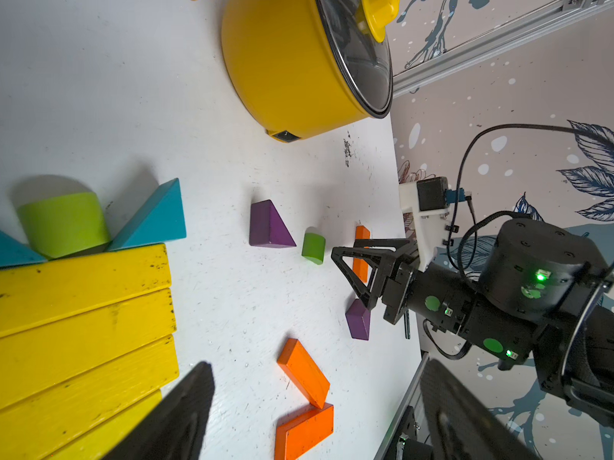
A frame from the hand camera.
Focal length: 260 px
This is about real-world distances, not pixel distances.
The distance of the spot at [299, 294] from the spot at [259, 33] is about 25 cm.
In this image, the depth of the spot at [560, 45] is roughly 53 cm.
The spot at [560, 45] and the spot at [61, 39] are 83 cm apart.
